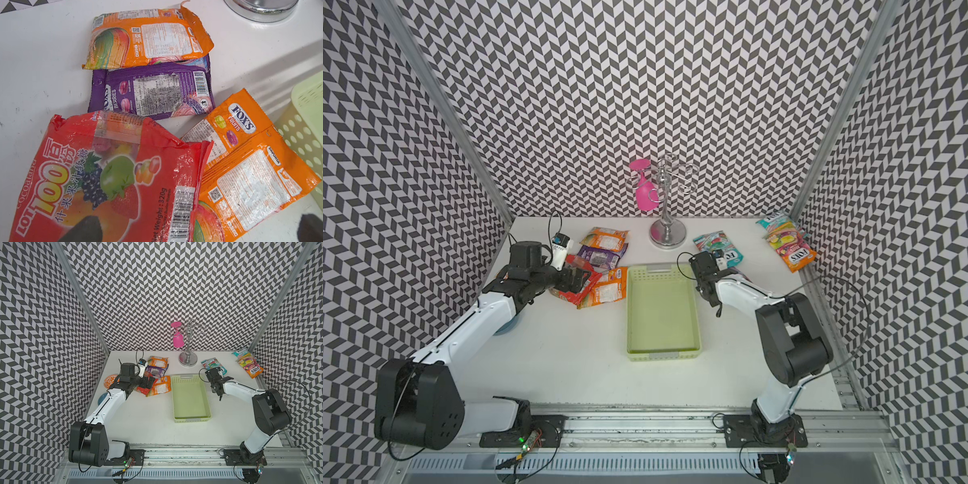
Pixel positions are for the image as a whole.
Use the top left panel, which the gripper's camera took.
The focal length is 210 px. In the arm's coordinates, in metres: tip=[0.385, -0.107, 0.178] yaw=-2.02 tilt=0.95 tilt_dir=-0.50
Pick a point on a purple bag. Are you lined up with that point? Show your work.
Purple bag: at (151, 92)
Going straight down, the gripper lands at: (180, 218)
Offset right in the picture ≈ -0.040 m
Offset up in the picture ≈ 0.137 m
Picture right, in the arm's axes = (cos(yaw), sin(yaw)) = (cos(-2.02), sin(-2.02)) = (-0.434, -0.901)
Picture up, in the arm's axes = (-sin(yaw), cos(yaw)) = (0.901, -0.434)
Move = offset right · picture right + offset up · picture up = -0.040 · (-0.434, -0.901) + 0.137 · (0.901, -0.434) = (0.141, -0.023) m
Target = tip + move = (0.385, -0.107) + (0.141, -0.023) = (0.526, -0.130) m
Distance to move = √(0.141² + (-0.023)²) = 0.143 m
Lined up (within 0.02 m)? 0.143 ≥ 0.02, so no
